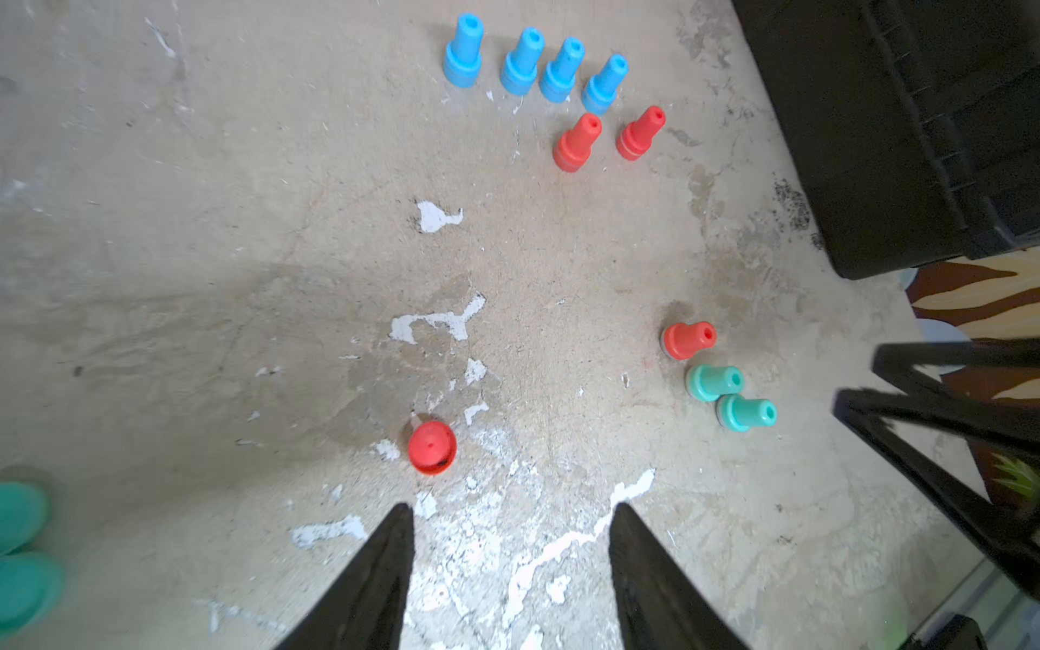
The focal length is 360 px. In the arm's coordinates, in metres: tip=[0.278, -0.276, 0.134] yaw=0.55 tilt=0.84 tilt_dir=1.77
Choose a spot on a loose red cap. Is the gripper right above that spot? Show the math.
Loose red cap: at (431, 447)
Going straight down, the gripper lands at: (437, 482)
Offset right in the image: about -0.005 m
Offset up in the image: about 0.017 m
Image right, in the arm's axes = (cos(yaw), sin(yaw)) = (cos(0.55), sin(0.55)) = (0.853, 0.523)
Image up, in the arm's axes = (-sin(yaw), cos(yaw)) = (-0.523, 0.853)
Move = offset right * image right + offset up * image up = -0.005 * (0.853, 0.523) + 0.017 * (-0.523, 0.853) = (-0.013, 0.012) m
Goal = tip + move = (0.278, -0.276) + (-0.013, 0.012) = (0.265, -0.264) m
Length of the move = sqrt((-0.013)^2 + 0.012^2) = 0.018 m
Lined up (within 0.02 m)? 0.018 < 0.02, so yes
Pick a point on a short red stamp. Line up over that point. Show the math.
Short red stamp: at (688, 339)
Going straight down, the gripper lands at: (437, 482)
Offset right in the image: about 0.167 m
Offset up in the image: about 0.084 m
Image right, in the arm's axes = (cos(yaw), sin(yaw)) = (cos(0.55), sin(0.55)) = (0.853, 0.523)
Image up, in the arm's axes = (-sin(yaw), cos(yaw)) = (-0.523, 0.853)
Move = offset right * image right + offset up * image up = 0.167 * (0.853, 0.523) + 0.084 * (-0.523, 0.853) = (0.099, 0.159) m
Goal = tip + move = (0.278, -0.276) + (0.099, 0.159) = (0.377, -0.117) m
Length of the move = sqrt(0.099^2 + 0.159^2) = 0.187 m
Already lined up (within 0.02 m)? 0.187 >= 0.02, so no
